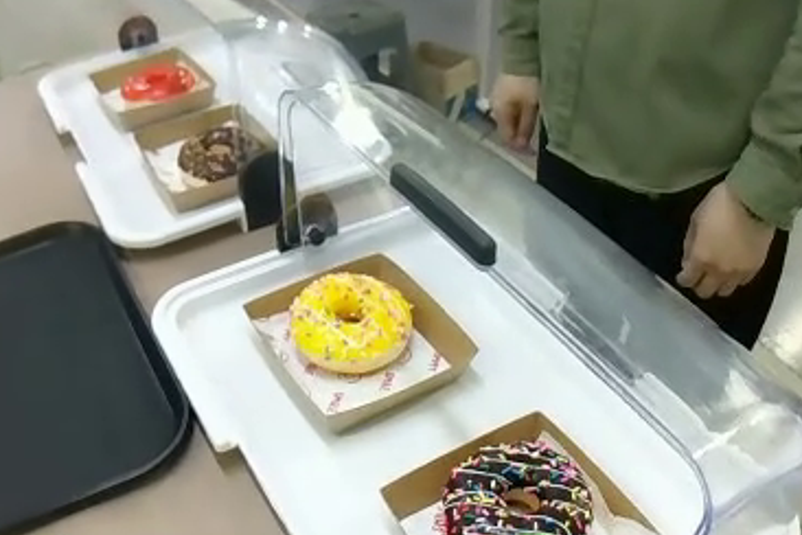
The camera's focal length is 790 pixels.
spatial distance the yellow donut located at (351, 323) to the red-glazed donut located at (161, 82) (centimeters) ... 49
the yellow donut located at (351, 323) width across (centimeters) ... 9
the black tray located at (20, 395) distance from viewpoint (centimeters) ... 60
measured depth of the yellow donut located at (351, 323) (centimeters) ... 61
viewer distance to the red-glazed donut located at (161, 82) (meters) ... 0.94
